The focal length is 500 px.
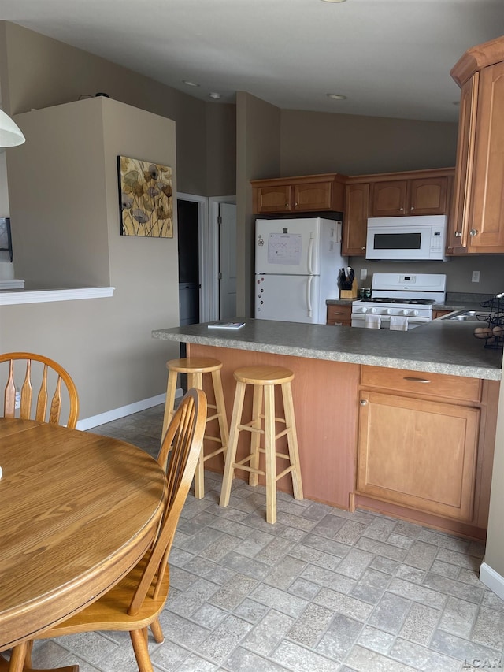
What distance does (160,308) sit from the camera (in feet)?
14.2

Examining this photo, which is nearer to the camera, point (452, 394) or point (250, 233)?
point (452, 394)

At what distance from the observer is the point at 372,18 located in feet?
9.07

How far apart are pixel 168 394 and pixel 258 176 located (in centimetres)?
350

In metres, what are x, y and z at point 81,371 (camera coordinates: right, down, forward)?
(-1.27, 0.26, 3.71)

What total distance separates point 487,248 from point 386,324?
2606mm

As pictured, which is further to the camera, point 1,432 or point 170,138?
point 170,138

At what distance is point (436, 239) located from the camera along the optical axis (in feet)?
15.1

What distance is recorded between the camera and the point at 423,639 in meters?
1.67

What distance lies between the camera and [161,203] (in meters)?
4.17

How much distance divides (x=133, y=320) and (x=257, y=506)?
2074mm

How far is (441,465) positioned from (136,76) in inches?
181

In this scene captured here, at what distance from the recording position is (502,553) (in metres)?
1.87

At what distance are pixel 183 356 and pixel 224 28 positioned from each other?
10.7 ft

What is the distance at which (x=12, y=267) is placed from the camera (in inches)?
175

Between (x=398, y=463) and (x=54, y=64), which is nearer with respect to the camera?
(x=398, y=463)

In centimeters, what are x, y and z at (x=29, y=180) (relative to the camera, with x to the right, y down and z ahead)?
(-183, -128, 411)

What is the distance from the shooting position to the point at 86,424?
3730 millimetres

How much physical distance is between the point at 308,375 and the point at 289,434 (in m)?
0.31

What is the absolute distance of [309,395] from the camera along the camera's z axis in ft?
8.41

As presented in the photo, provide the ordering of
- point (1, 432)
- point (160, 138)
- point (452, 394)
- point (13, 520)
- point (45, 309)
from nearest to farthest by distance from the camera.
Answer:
1. point (13, 520)
2. point (1, 432)
3. point (452, 394)
4. point (45, 309)
5. point (160, 138)

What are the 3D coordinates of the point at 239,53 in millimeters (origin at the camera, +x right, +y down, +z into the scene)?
(-102, -2219, 3920)

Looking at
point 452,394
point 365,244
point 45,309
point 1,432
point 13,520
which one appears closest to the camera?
point 13,520
